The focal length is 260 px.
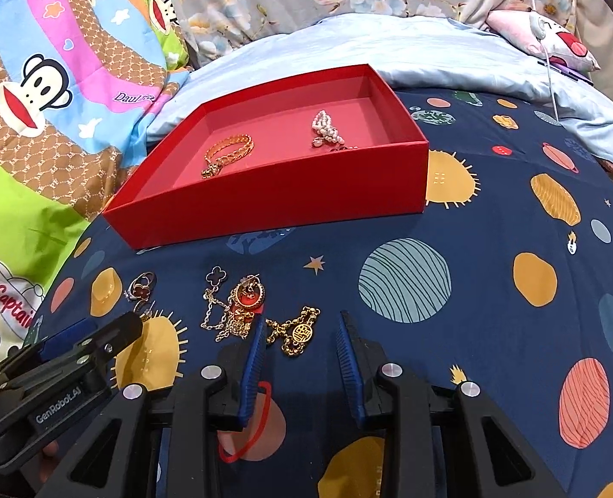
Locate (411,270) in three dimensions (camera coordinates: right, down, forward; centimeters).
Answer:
(5.6, 1.1, 13.3)

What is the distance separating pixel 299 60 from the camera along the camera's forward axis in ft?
1.406

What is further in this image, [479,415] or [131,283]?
[131,283]

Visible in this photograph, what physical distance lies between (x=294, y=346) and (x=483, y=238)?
0.124 meters

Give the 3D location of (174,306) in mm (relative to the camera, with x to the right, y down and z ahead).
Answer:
(-86, 38, 156)

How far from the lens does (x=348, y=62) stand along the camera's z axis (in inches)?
13.77

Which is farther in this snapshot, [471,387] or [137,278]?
[137,278]

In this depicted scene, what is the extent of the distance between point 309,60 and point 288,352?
504 mm

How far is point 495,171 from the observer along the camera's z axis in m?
0.167

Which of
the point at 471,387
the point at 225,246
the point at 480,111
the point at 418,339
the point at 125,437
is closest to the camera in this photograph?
the point at 125,437

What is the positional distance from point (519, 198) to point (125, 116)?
602 millimetres

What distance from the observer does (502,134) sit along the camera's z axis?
0.661 ft

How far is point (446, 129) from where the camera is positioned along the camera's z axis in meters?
0.219

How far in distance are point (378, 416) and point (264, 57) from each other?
0.795 m

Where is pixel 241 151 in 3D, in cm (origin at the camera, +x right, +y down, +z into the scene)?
(-6.9, -10.4, 26.4)

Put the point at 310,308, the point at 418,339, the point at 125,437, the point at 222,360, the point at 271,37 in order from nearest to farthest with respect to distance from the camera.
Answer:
the point at 125,437, the point at 222,360, the point at 418,339, the point at 310,308, the point at 271,37

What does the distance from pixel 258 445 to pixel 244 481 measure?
2.0 cm

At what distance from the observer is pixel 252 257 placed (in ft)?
0.533

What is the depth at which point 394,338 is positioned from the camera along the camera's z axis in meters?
0.114

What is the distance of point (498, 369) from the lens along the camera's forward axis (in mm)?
88

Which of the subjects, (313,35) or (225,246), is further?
(313,35)

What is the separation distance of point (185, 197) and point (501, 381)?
0.201m

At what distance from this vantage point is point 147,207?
0.162 m
